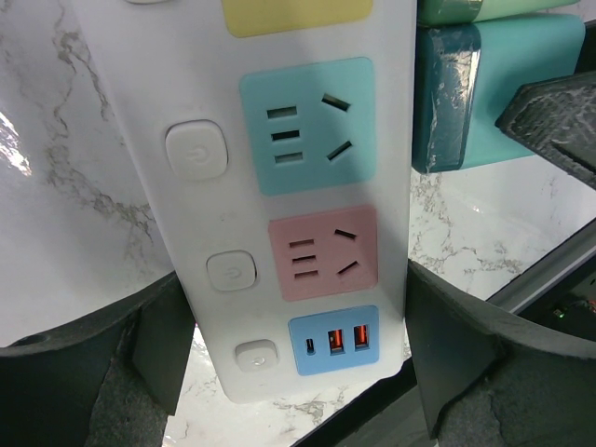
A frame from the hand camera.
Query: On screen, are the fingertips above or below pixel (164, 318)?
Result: above
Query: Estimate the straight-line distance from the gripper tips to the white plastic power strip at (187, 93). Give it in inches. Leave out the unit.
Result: 3.3
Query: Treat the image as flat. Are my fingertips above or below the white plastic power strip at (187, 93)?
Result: below
